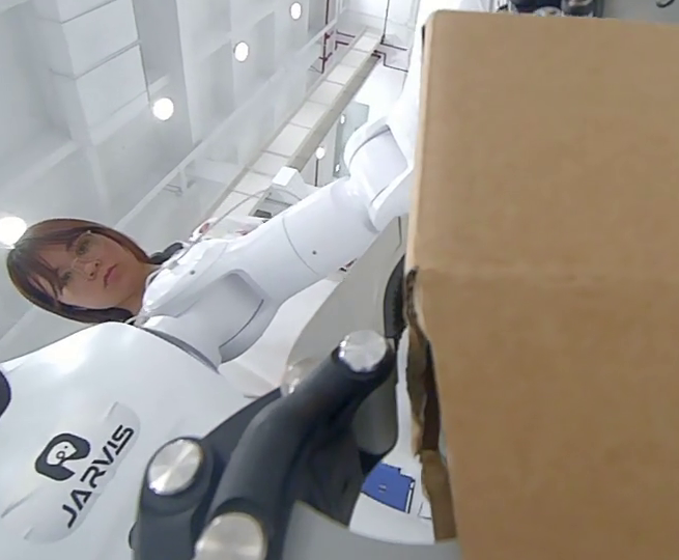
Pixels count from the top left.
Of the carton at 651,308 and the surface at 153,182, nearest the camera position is the carton at 651,308.
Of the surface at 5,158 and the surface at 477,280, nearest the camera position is the surface at 477,280.
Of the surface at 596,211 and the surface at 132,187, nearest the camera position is the surface at 596,211.
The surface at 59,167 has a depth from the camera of 4.5 m.
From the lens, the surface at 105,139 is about 4.7 m away.
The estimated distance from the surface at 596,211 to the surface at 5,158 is 5.0 m.
